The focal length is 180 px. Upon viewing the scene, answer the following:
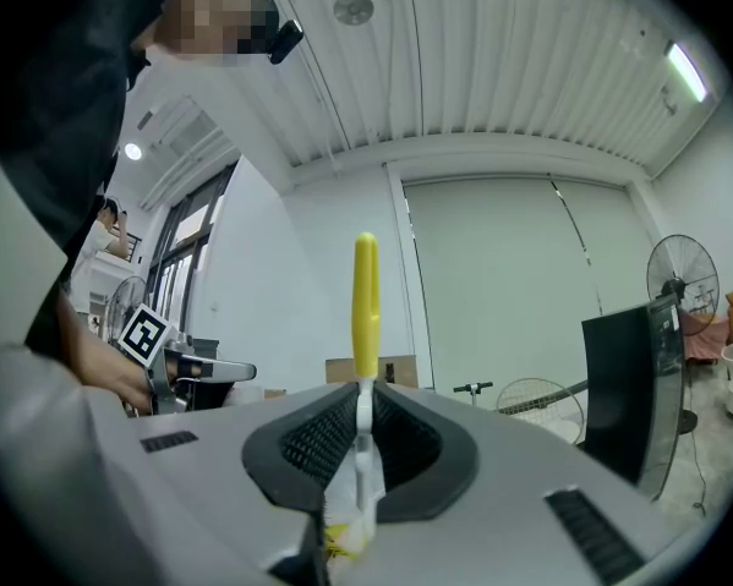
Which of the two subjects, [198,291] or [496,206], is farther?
[198,291]

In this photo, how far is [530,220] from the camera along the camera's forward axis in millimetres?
1309

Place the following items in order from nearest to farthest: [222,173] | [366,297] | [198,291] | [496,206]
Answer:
[366,297], [496,206], [198,291], [222,173]

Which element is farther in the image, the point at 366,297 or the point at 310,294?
the point at 310,294

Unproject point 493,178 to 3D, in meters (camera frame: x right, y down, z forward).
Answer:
(1.291, -1.174, 1.484)

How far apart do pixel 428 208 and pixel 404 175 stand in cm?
42.3

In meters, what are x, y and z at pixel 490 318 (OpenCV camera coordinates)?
(0.923, 0.192, 1.226)

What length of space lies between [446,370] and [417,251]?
948 millimetres

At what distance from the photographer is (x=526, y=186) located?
54.66 inches

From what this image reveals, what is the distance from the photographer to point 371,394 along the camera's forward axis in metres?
0.101

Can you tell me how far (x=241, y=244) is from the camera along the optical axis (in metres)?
1.744

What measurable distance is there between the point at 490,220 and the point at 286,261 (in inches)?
71.82

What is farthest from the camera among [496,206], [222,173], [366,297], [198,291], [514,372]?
[222,173]

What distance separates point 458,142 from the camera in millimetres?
1347

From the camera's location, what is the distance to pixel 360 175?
5.285 feet

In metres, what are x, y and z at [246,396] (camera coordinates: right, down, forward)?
(-0.871, 0.754, 1.105)

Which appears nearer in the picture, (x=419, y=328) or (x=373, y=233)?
(x=419, y=328)

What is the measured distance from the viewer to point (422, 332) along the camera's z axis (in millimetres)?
1117

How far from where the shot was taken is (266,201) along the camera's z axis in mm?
1828

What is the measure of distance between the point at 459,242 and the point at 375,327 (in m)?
1.576

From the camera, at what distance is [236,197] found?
202.6cm

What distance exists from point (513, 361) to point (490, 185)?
5.323ft

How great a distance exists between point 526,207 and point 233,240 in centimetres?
308.2
